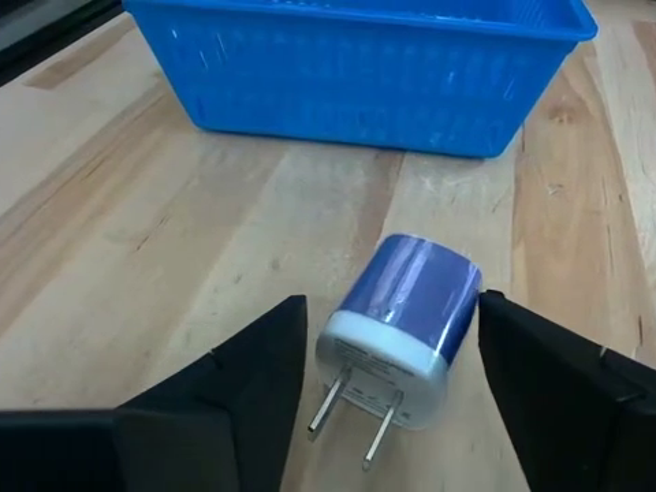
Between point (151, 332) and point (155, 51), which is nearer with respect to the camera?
point (151, 332)

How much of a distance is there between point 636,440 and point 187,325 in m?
0.108

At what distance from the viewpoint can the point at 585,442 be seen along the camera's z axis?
6.3cm

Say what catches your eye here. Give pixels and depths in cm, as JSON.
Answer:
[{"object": "blue tray", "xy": [362, 69], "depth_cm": 14.7}, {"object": "small purple plug-in charger", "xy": [402, 321], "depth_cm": 9.3}]

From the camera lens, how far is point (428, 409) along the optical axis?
9.4 centimetres

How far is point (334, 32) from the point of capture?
0.451 ft

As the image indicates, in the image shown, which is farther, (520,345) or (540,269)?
(540,269)

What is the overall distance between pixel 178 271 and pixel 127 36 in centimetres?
17.6

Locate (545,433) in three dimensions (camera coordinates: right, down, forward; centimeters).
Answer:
(3.7, 3.2, 7.4)

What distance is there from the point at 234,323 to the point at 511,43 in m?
0.117

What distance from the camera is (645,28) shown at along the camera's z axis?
266 millimetres

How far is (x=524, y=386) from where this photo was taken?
0.264ft

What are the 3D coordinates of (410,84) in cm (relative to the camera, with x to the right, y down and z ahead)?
(2.8, -5.5, 14.9)

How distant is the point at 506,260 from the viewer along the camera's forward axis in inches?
5.58

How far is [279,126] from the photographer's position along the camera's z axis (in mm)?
176

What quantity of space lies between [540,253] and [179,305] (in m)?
0.115

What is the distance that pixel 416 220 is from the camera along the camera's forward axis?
0.154 meters

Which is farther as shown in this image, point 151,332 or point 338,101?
point 338,101
